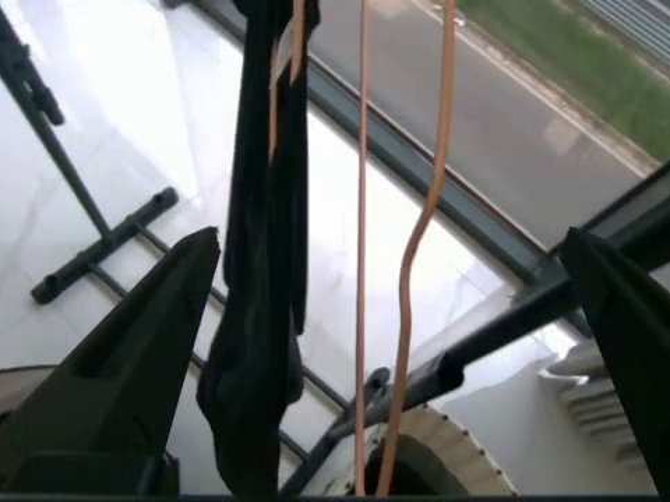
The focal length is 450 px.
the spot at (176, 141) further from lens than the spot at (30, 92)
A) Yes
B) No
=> A)
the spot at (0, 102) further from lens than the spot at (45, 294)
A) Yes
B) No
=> A)
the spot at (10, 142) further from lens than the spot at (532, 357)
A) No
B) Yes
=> A)
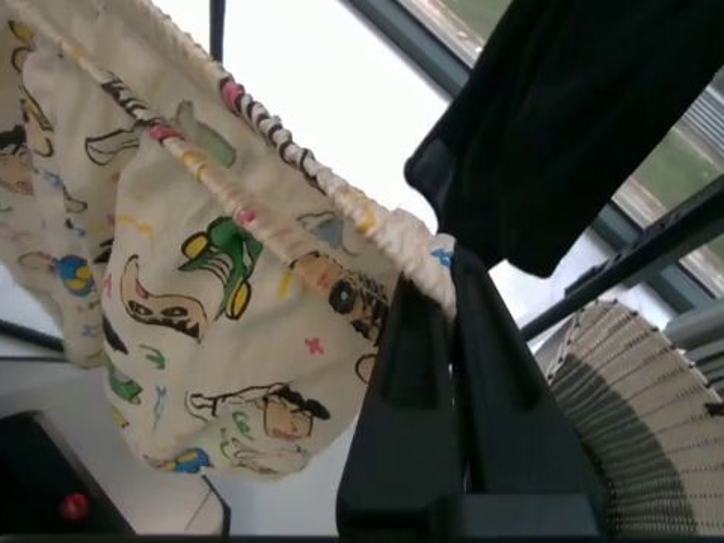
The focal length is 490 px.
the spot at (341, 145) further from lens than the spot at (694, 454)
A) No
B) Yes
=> B)
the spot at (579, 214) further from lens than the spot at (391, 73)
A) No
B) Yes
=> A)
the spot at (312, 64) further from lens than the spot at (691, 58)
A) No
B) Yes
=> B)
